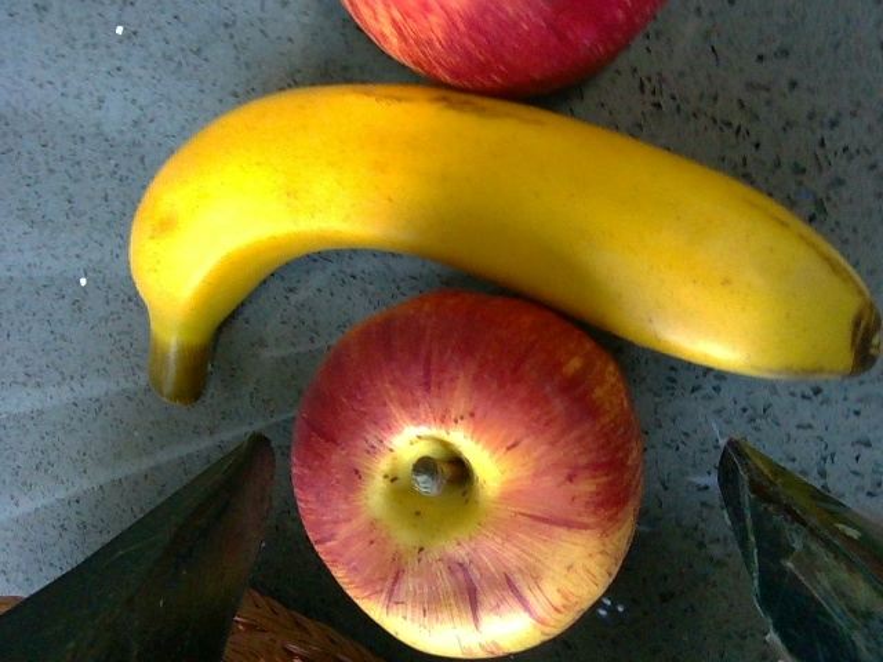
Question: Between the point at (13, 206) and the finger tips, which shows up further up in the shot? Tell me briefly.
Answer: The point at (13, 206) is further up in the shot.

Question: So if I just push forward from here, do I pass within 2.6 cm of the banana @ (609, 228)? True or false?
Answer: false

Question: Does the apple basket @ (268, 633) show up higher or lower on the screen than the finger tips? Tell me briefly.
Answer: In the picture, the apple basket @ (268, 633) appears lower than the finger tips.

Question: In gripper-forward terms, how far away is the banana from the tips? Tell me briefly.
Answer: Roughly 1.8 cm.

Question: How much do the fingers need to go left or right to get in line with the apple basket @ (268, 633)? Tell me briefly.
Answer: Approximately 5.9 cm left.

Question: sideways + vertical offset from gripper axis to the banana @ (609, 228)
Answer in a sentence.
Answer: Move the gripper 2.2 cm right and 3.7 cm up.

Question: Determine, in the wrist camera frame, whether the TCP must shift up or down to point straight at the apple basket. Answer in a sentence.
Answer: Shift down, then it points at the apple basket.

